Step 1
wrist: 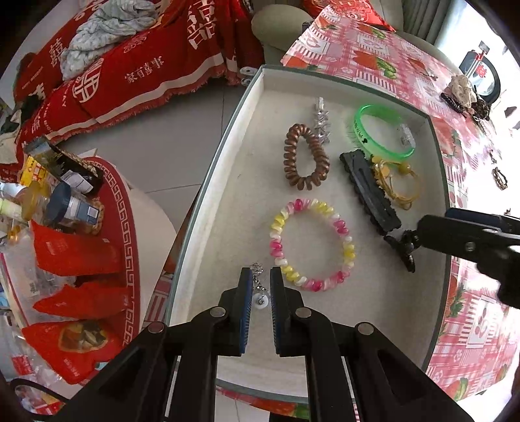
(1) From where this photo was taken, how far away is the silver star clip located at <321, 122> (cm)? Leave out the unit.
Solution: 17.5
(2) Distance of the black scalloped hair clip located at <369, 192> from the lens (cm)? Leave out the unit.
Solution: 15.3
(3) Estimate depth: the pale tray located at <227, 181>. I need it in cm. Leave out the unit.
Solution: 16.9
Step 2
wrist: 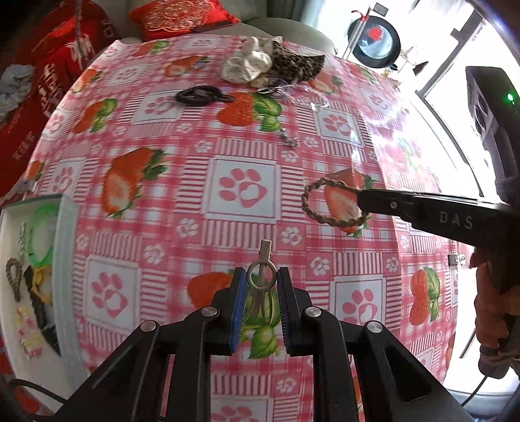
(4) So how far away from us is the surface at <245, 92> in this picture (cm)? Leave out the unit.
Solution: 24.7
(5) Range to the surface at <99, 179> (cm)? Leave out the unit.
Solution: 17.5
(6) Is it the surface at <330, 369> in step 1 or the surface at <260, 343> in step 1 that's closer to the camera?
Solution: surface at <330, 369> in step 1
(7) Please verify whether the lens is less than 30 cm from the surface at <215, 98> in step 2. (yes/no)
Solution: Yes.
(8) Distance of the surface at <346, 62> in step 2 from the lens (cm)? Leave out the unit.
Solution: 35.0
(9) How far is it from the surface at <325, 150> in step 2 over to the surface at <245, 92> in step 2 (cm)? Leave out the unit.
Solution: 14.4
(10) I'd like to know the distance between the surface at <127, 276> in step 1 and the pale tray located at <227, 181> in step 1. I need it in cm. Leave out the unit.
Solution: 35.7
